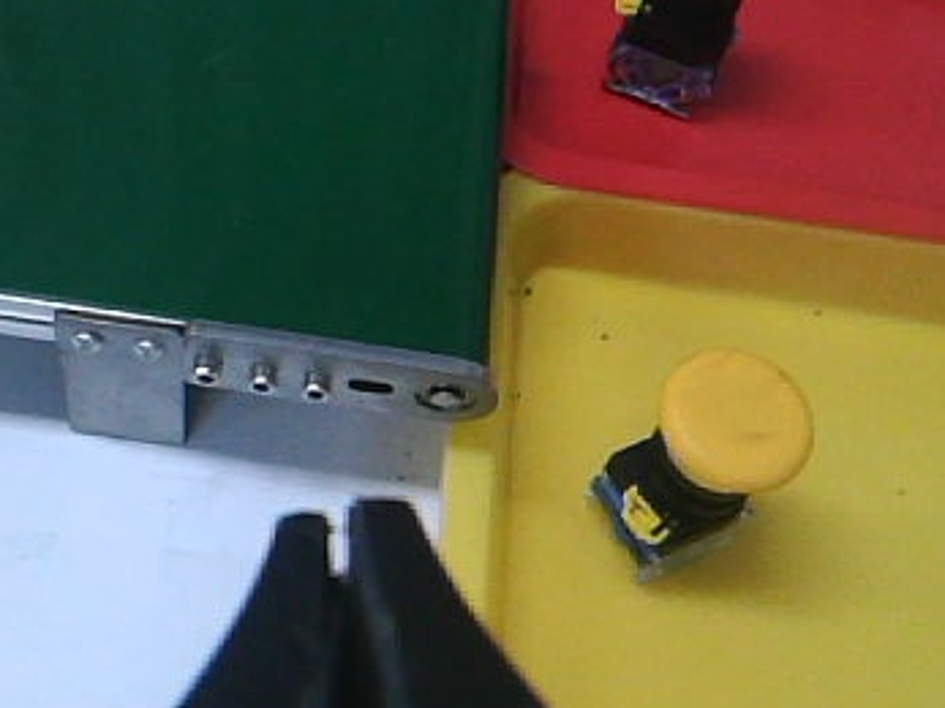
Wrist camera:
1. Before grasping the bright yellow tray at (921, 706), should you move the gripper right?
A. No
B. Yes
B
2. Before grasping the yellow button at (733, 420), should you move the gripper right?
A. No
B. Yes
B
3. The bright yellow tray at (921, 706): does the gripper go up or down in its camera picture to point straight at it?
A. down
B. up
A
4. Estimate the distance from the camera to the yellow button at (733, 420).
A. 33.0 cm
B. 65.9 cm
A
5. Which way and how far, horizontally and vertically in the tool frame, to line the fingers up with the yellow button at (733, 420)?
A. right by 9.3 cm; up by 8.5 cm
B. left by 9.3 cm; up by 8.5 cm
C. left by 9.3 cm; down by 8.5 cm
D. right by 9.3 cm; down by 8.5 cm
D
